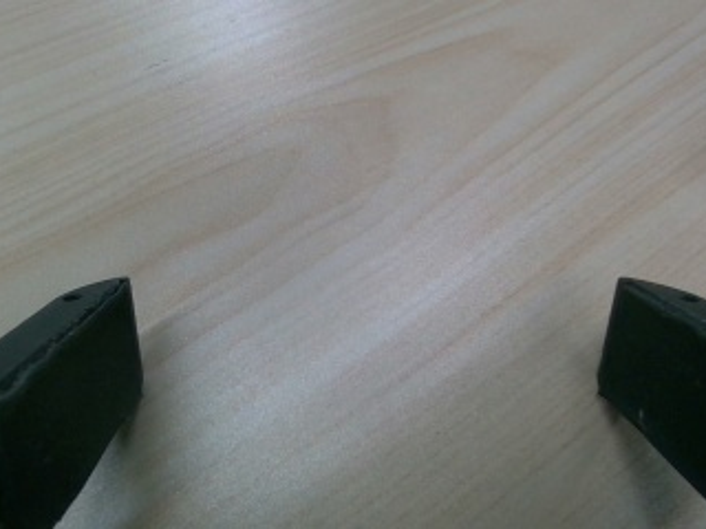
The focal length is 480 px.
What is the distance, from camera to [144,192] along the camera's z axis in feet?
0.399

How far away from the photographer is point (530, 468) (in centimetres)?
9.7

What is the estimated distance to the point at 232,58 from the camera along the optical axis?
0.473ft

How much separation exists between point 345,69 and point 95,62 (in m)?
0.077

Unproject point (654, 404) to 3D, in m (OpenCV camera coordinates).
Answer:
(0.048, 0.022, 0.079)

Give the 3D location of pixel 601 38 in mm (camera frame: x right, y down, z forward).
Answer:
(76, -69, 151)

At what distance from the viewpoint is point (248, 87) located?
13.9cm

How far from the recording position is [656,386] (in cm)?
7.9

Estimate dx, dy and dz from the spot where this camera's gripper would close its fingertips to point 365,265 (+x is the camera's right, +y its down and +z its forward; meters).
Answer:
(0.001, -0.007, 0.001)

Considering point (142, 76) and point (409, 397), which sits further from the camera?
point (142, 76)

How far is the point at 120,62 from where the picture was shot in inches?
5.59

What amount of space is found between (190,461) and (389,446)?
40mm

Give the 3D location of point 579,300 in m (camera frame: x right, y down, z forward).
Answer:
(0.052, 0.008, 0.113)

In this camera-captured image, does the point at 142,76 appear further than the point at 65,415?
Yes

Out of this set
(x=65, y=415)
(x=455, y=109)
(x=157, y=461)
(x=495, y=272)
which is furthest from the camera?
(x=455, y=109)

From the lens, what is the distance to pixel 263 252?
11.5cm

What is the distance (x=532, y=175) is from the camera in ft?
0.422

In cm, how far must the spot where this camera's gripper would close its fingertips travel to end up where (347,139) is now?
4.6

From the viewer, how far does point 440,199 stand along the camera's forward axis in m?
0.125

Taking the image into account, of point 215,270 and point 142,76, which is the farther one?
point 142,76

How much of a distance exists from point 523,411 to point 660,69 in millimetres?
112

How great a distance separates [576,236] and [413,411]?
0.060 m

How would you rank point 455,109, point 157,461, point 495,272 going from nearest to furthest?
point 157,461 < point 495,272 < point 455,109

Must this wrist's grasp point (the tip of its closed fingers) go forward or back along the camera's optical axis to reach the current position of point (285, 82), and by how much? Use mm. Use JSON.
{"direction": "forward", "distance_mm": 26}

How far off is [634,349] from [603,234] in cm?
4.7

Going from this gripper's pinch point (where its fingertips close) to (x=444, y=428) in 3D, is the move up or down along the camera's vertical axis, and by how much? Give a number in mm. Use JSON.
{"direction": "down", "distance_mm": 26}
